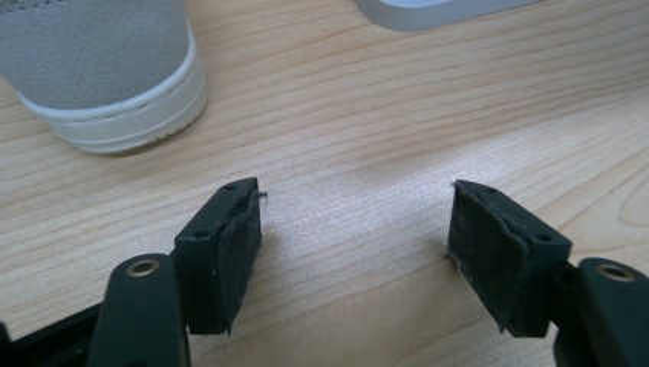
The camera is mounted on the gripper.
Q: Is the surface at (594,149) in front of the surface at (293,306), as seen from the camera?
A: nope
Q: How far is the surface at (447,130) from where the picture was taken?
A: about 13.1 centimetres
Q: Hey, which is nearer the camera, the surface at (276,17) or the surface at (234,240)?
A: the surface at (234,240)
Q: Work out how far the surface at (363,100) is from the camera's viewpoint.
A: about 13.8 centimetres
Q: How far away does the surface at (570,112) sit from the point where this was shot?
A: about 13.7 centimetres
